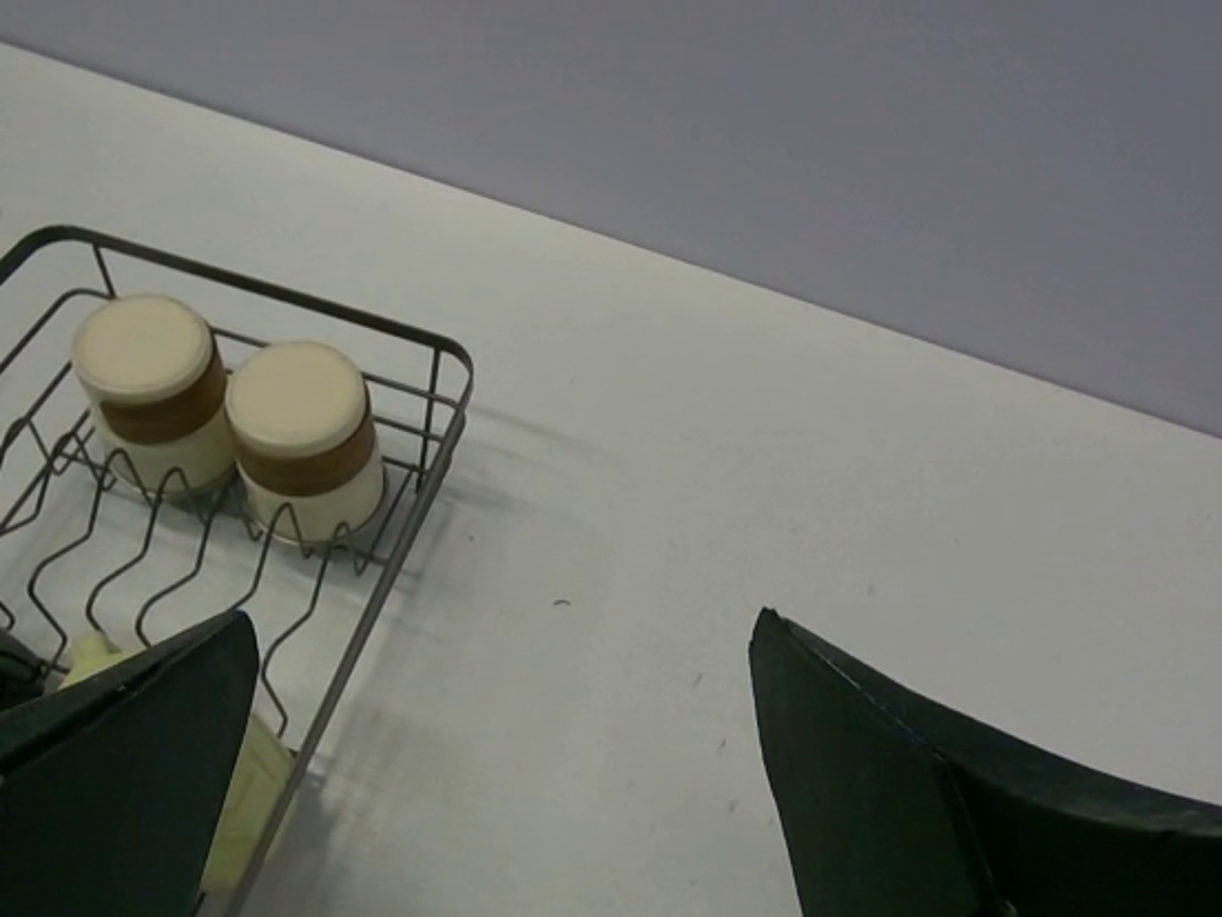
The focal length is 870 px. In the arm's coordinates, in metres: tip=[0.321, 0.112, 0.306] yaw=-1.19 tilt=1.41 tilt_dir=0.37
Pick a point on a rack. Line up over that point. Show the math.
Rack: at (43, 532)
Going straight down, the gripper lands at: (502, 894)
Gap right in the image ≈ -0.261 m
Gap up in the image ≈ 0.183 m
Image right, in the arm's axes = (cos(yaw), sin(yaw)) = (cos(-1.19), sin(-1.19)) = (0.372, -0.928)
Image up, in the arm's axes = (-sin(yaw), cos(yaw)) = (0.928, 0.372)
Move = gap right · image right + gap up · image up = -0.261 · (0.372, -0.928) + 0.183 · (0.928, 0.372) = (0.073, 0.310) m
New position = tip + move = (0.321, 0.112) + (0.073, 0.310) = (0.394, 0.422) m
Length of the move = √(0.073² + 0.310²) = 0.318 m
Already lined up (within 0.02 m)? 0.318 ≥ 0.02, so no
